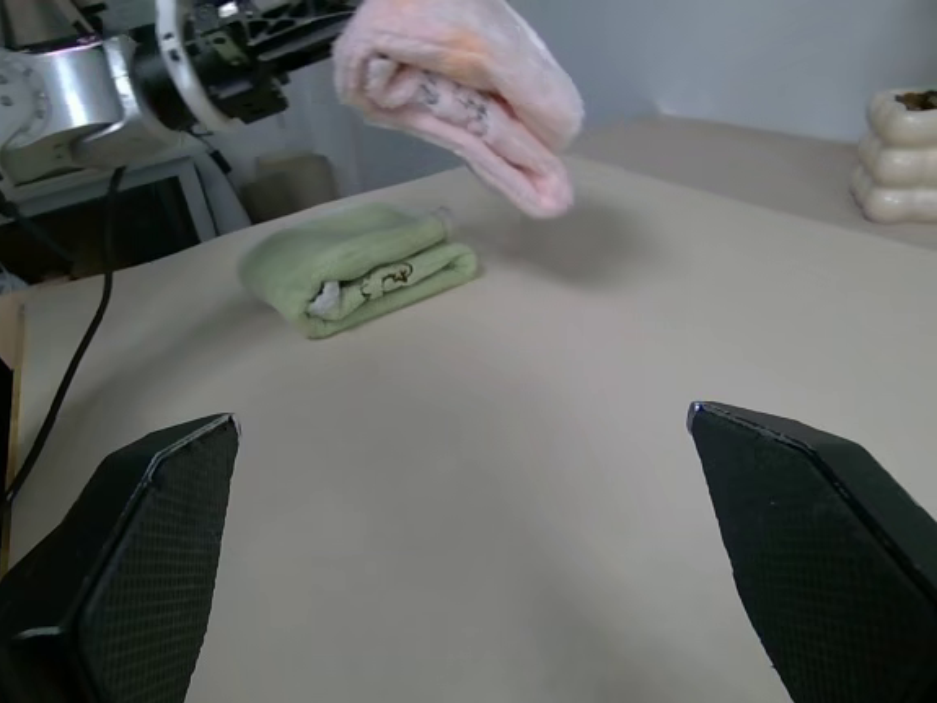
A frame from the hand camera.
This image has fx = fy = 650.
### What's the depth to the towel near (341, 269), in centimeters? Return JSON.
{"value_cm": 44.7}

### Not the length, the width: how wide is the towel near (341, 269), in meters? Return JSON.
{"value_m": 0.144}

